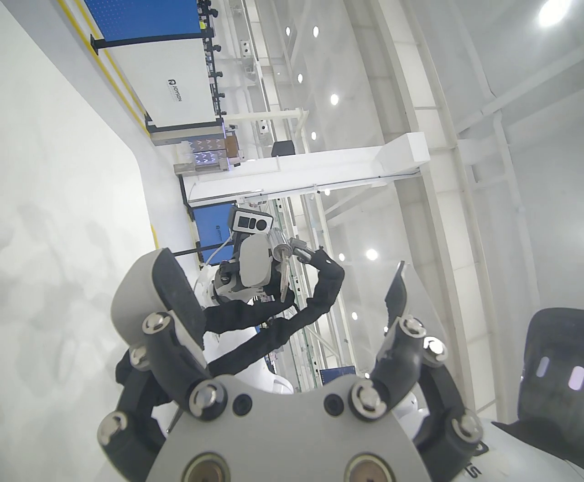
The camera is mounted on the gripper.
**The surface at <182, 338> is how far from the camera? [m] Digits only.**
0.077

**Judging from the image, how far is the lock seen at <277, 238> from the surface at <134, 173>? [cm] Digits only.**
60.0

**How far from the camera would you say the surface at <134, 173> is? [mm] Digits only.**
589

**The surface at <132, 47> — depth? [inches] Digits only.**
76.3

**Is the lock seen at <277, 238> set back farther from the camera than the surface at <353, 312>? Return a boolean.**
False

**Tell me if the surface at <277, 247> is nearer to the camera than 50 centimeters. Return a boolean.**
True

